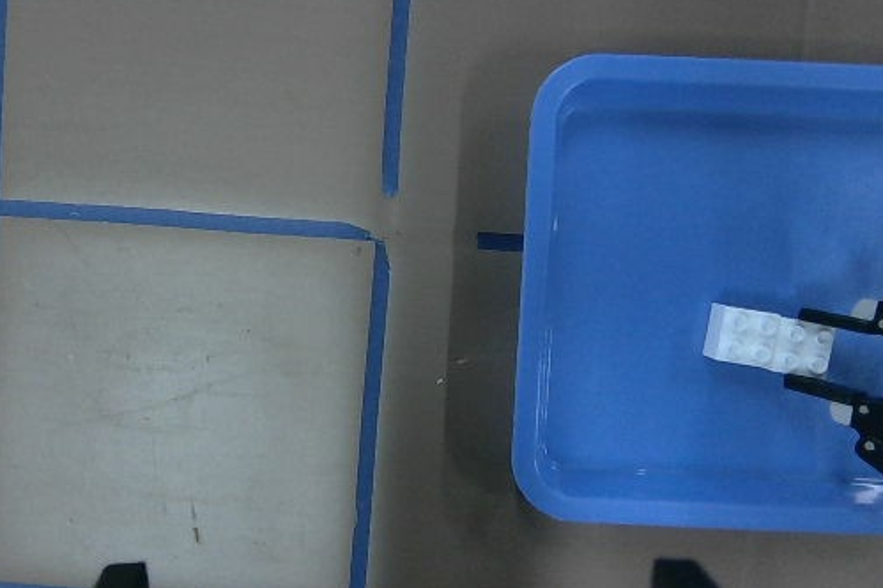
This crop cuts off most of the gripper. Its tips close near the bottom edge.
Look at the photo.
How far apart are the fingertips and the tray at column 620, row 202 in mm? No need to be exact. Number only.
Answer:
375
